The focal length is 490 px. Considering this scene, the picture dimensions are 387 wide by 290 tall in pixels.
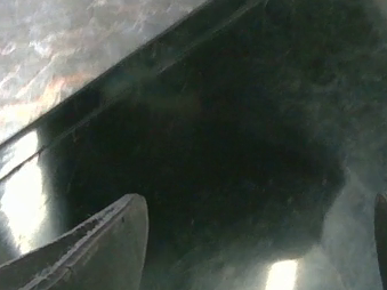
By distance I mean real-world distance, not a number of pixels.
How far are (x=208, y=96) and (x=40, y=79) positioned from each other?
20.4 centimetres

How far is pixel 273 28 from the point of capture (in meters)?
0.15

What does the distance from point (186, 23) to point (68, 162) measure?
54 mm

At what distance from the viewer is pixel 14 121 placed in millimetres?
331

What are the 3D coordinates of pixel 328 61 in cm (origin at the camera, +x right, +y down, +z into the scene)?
(4.3, -2.7, 15.4)

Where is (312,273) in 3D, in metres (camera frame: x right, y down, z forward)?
(0.040, 0.044, 0.164)

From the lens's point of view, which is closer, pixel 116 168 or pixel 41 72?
pixel 116 168

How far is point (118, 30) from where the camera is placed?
32.7 centimetres

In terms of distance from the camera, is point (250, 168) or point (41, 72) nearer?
point (250, 168)

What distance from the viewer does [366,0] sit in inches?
6.00

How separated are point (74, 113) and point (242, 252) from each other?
0.07 metres

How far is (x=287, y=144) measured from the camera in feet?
0.51

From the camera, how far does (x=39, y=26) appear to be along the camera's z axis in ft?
1.06

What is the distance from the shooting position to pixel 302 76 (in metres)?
0.15

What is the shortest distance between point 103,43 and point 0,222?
194mm

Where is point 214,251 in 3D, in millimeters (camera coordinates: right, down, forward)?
(7, 34, 160)

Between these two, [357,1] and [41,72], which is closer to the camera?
[357,1]

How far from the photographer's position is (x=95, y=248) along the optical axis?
4.21 inches

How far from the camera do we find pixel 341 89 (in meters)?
0.15

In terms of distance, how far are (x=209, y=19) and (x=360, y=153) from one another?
0.07m

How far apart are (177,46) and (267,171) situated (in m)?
0.05
